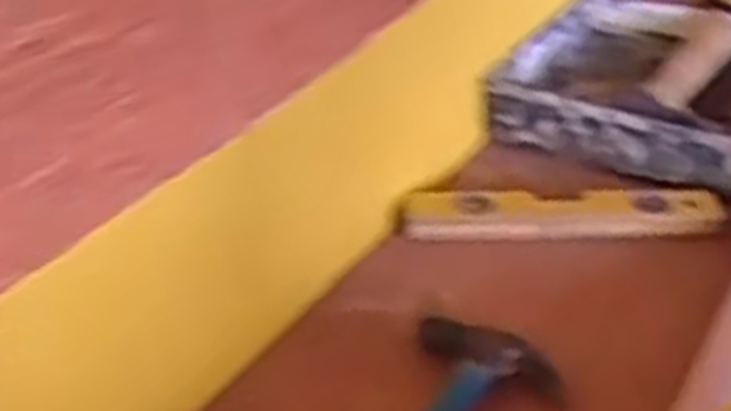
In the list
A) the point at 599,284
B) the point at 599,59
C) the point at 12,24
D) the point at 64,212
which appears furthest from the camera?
the point at 599,59

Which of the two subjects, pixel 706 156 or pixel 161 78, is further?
pixel 706 156

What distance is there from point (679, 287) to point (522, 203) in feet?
0.510

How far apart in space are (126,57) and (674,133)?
39.28 inches

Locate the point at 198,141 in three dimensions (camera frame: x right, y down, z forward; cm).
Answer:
(-3.0, -1.1, 21.6)

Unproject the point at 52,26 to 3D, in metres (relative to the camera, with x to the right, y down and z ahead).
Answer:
(-0.044, -0.026, 0.173)

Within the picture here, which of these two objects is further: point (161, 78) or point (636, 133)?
point (636, 133)

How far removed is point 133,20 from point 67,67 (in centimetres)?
1.6

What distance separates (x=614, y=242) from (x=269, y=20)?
0.895 m

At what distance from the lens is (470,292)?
105.3cm

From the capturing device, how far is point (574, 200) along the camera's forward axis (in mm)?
1111

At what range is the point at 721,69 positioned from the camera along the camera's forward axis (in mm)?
1289

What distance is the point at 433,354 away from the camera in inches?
36.55

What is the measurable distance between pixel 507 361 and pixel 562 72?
1.734ft

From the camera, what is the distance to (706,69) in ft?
4.168

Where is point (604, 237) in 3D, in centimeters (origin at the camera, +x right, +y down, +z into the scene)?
(21.2, 2.8, 109.1)

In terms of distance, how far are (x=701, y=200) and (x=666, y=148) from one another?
2.53 inches

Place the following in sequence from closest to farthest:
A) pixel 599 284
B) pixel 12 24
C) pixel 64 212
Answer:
pixel 12 24, pixel 64 212, pixel 599 284

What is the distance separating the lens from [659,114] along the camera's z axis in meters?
1.131

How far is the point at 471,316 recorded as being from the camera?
104.9 centimetres

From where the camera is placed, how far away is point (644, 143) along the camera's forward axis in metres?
1.146

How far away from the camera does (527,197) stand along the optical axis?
3.649 feet
